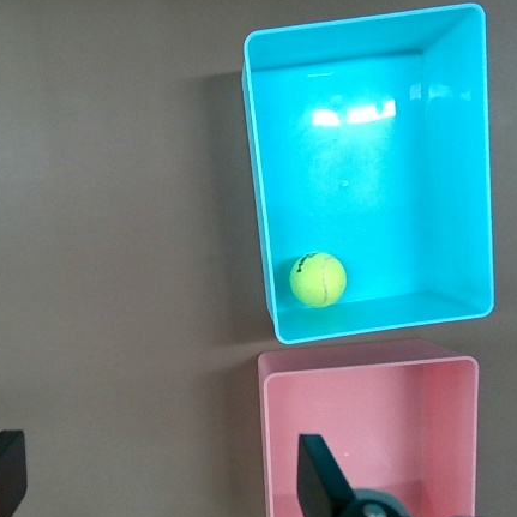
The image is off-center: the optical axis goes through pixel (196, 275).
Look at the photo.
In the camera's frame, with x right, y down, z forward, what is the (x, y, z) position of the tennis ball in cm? (13.9, 0.4, 53.2)
